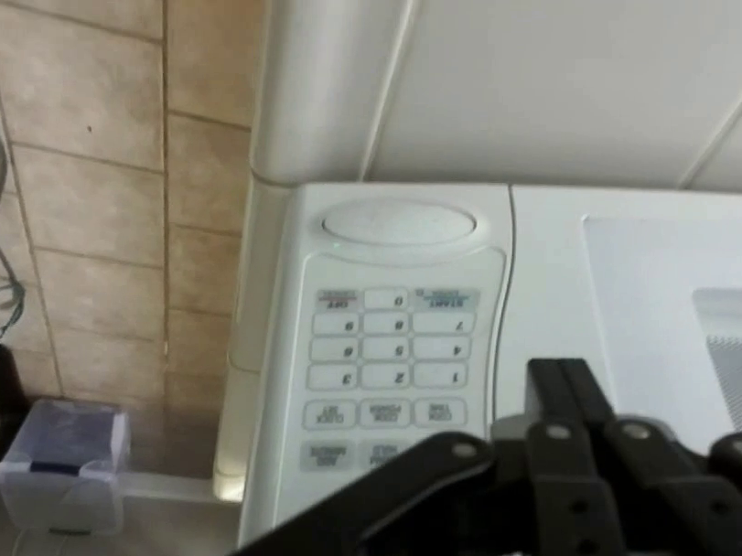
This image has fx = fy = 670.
Tell me how long the large oval button is, end to end. Answer in a sentence.
=> In real life, the large oval button is about 6.5 cm long.
What's the camera's distance to the large oval button? Answer in a sentence.
=> The large oval button has a depth from the camera of 28.2 cm.
